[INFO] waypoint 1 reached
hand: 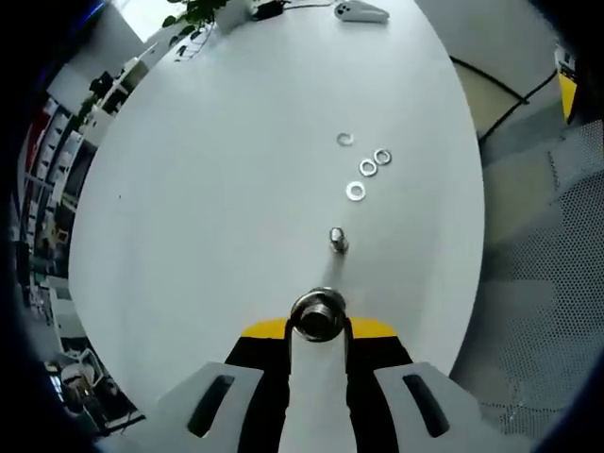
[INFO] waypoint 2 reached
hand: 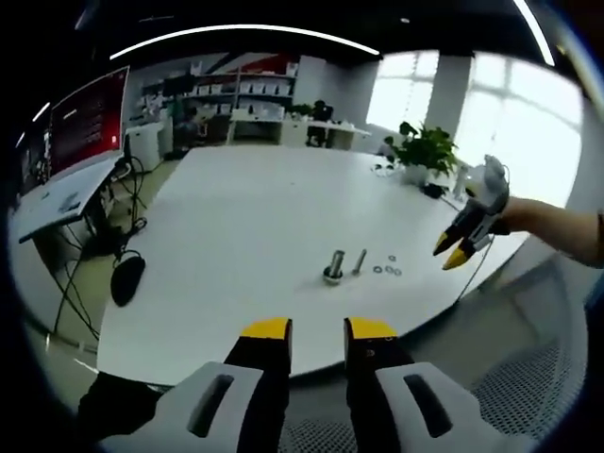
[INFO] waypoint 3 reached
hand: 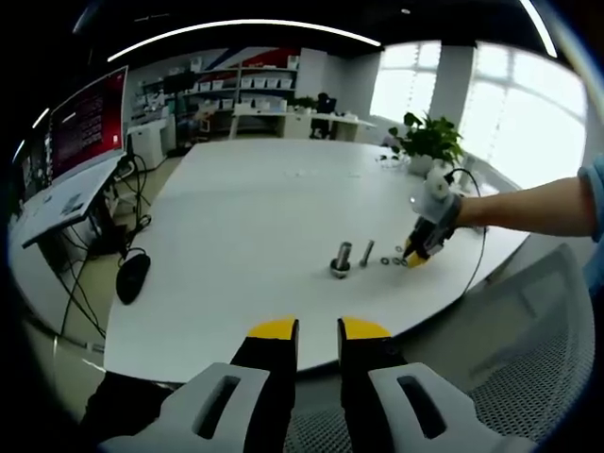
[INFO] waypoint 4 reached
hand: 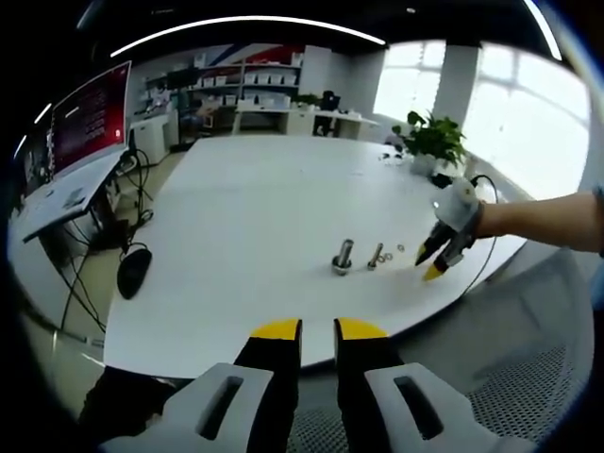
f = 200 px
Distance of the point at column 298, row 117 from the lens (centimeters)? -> Approx. 269.5 cm
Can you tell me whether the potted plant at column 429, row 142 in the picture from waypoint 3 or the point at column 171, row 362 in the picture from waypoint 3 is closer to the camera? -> The point at column 171, row 362 in the picture from waypoint 3
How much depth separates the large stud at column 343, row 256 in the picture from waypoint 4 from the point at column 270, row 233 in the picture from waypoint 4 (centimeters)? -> Approx. 8.0 cm
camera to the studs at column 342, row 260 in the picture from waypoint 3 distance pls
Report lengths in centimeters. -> Approx. 33.8 cm
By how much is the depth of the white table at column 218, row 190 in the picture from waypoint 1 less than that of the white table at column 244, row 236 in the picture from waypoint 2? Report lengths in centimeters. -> 20.9 cm
